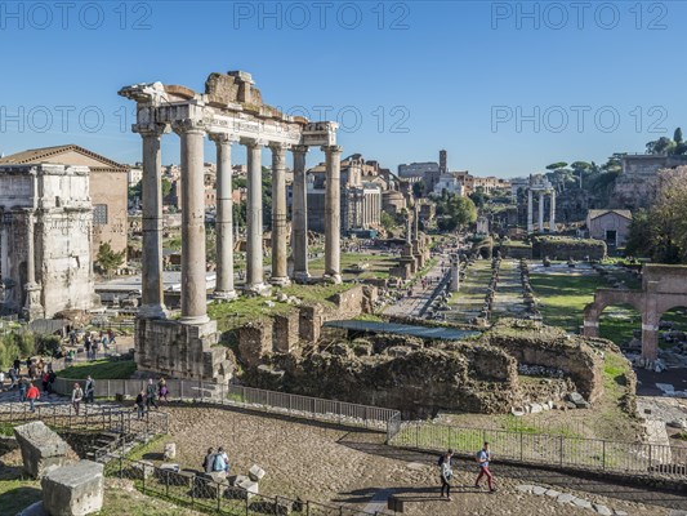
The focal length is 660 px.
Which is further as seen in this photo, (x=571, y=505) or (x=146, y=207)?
(x=146, y=207)

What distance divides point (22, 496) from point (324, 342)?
1207cm

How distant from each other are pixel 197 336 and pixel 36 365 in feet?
25.4

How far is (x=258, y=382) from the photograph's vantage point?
19.4m

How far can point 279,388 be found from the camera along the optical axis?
62.5 ft

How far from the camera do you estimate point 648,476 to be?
504 inches

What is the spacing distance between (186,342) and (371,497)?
8.70 meters

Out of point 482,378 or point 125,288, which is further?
point 125,288

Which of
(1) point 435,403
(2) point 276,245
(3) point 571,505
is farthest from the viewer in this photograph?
(2) point 276,245

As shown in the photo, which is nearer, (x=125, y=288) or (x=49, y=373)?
(x=49, y=373)

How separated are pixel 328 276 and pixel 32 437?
16.5 m

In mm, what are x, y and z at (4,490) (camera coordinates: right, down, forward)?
(-6350, 4361, 12519)

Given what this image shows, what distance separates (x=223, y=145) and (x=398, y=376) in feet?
34.2

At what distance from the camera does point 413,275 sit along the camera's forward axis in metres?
66.3

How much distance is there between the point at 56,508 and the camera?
10710 millimetres

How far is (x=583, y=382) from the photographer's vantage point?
19.3 m

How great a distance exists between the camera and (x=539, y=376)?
19.8 m

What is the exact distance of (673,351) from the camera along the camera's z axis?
33.7 metres

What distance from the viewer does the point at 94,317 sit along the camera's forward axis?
38962 mm

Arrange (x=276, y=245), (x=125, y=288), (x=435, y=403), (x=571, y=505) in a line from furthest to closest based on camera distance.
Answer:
1. (x=125, y=288)
2. (x=276, y=245)
3. (x=435, y=403)
4. (x=571, y=505)

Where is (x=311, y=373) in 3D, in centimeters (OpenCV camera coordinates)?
(-91, 328, 1876)

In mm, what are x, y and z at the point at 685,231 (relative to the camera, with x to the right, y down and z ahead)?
(23144, -1790, 44133)

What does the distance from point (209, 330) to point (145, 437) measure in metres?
4.57
